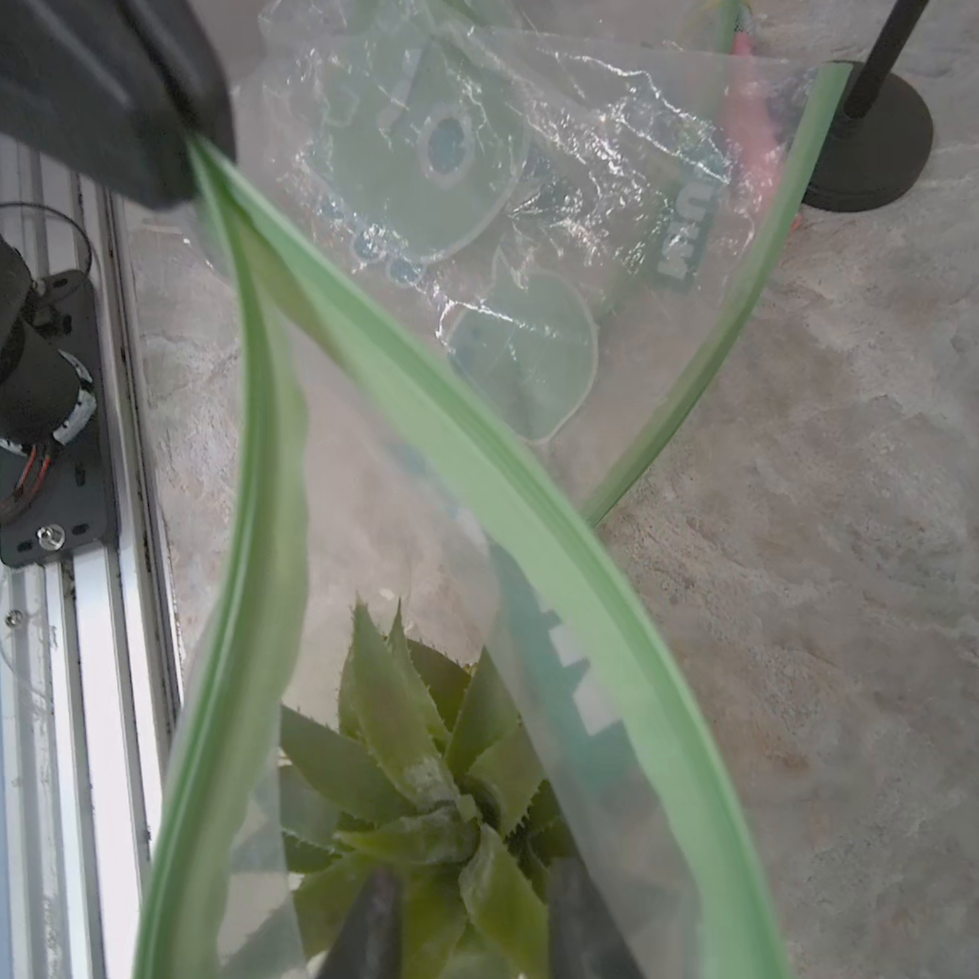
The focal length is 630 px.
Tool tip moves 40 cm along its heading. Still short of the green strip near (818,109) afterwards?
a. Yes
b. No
b
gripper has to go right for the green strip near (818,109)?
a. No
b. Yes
b
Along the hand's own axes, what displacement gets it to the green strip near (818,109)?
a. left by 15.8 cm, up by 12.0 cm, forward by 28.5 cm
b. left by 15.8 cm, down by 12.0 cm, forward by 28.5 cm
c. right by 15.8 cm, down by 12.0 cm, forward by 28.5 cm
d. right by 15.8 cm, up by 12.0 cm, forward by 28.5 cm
d
